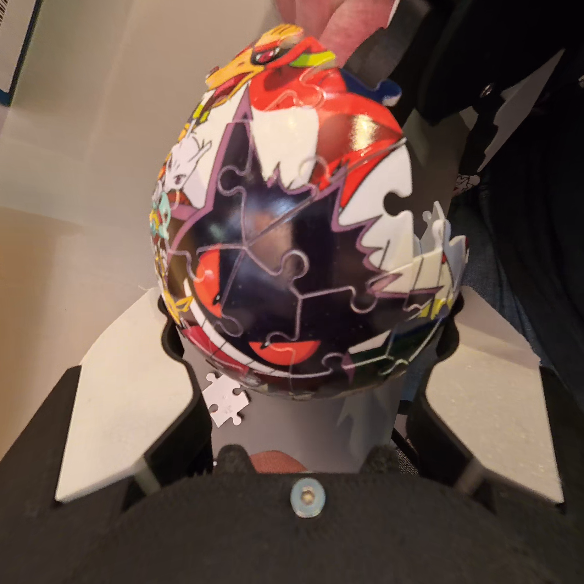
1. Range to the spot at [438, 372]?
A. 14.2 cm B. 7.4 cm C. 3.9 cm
B. 7.4 cm
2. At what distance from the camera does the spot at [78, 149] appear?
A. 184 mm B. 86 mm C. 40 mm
A. 184 mm
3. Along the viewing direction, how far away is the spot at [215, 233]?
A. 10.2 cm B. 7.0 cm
B. 7.0 cm
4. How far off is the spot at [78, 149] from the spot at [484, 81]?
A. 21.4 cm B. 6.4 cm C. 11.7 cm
A. 21.4 cm
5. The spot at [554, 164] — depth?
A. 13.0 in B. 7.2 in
B. 7.2 in
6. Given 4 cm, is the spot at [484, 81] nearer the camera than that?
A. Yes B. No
B. No
